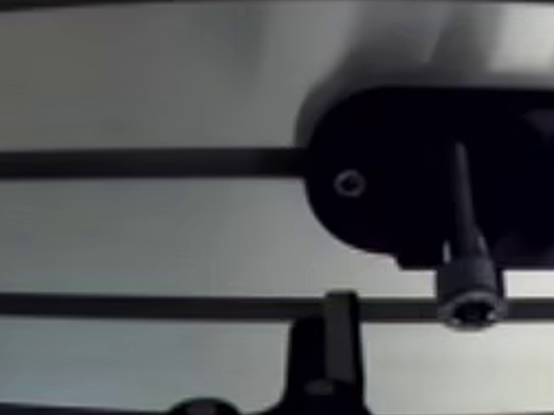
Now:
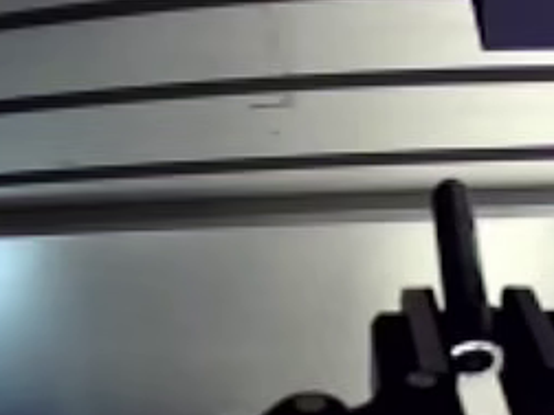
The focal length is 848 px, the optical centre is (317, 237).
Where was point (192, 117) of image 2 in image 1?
out of view
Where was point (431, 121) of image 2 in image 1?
out of view
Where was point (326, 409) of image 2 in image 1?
on the gripper
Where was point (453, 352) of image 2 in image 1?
on the gripper
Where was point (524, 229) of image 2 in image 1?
out of view
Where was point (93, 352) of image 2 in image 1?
out of view
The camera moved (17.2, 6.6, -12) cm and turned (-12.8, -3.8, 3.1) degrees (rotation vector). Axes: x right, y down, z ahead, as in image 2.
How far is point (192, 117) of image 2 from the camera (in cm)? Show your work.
Match in image 1: out of view, so can't triangulate
Depth by eye ≈ 41.0 cm
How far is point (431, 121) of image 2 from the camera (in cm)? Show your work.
Match in image 1: out of view, so can't triangulate
Depth by eye ≈ 40.6 cm
